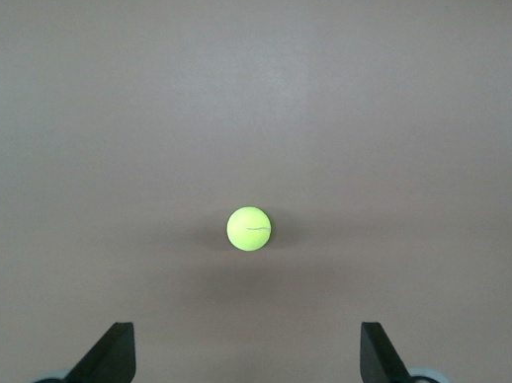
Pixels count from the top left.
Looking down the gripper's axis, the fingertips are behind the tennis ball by 405 mm.
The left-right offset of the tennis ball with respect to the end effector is 27 mm left.
